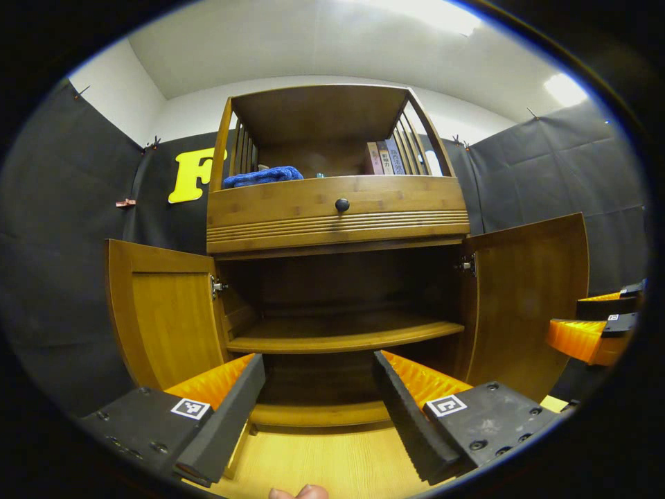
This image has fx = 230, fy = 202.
**I'd like the distance from the camera to the blue cloth seen at <263, 176>.
(A) 488 mm (B) 734 mm**
A

**Can you tell how far the wooden shoe cabinet seen at <336, 208> is from the camera?
(A) 95 mm (B) 200 mm (C) 422 mm**
C

**Would pixel <272, 282> be more than 500 mm from the camera in this shot?
(A) Yes (B) No**
A

**how far away is pixel <354, 208> from the camera in this shot
(A) 428 mm (B) 242 mm**
A

**Does pixel <499, 188> sit beyond the 410 mm mark from the camera?
(A) Yes (B) No**
A

**Looking at this photo, what's the depth of pixel <326, 196>?
(A) 877 mm (B) 432 mm (C) 213 mm**
B

